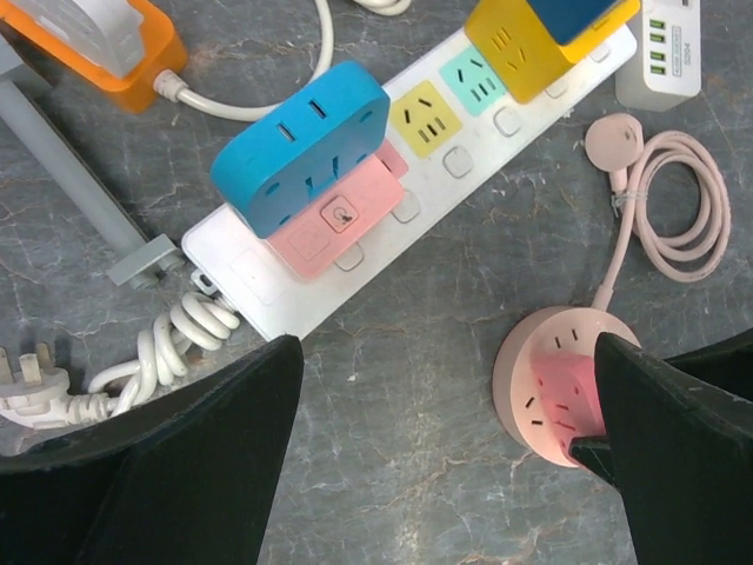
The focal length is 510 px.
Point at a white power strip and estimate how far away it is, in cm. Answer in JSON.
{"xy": [284, 303], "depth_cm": 26.5}
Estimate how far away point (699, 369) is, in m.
0.252
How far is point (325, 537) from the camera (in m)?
0.299
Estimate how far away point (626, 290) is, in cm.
36.6
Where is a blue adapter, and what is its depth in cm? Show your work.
Pixel: (300, 147)
Edge pixels: (231, 204), (378, 85)
Apparent span = sqrt((378 - 231)**2 + (204 - 85)**2) = 189 px
Actual span ~ 6.1 cm
Depth = focal length * actual span / apparent span = 510 * 6.1 / 189 = 16.5 cm
